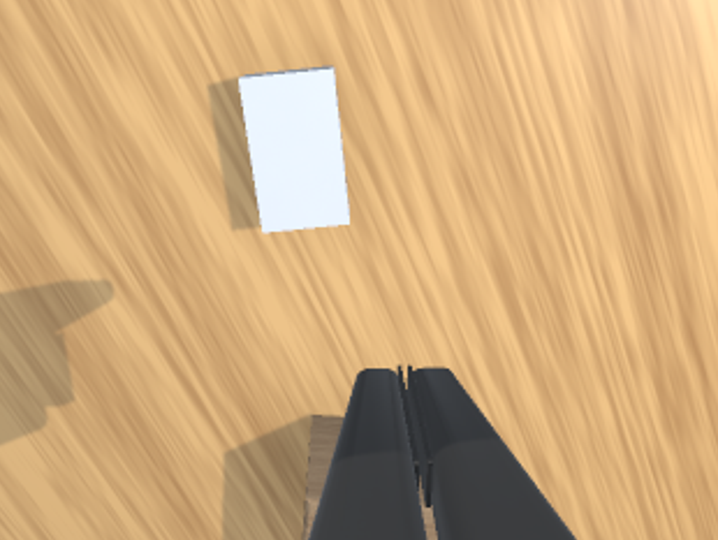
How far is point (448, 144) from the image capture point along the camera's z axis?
0.21 m

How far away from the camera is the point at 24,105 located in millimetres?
206

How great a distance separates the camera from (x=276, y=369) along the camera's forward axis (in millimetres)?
247

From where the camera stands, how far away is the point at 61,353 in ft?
0.79

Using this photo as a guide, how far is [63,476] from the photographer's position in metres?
0.26

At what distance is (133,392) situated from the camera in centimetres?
24.8

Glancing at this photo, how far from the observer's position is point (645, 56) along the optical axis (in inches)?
8.12

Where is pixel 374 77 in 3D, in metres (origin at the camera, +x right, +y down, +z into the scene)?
(0.005, -0.066, 0.206)

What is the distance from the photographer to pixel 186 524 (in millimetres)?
274

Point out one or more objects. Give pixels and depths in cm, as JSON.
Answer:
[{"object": "block", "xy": [295, 149], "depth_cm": 19.6}]

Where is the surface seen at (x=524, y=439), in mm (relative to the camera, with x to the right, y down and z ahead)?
(70, 71, 263)
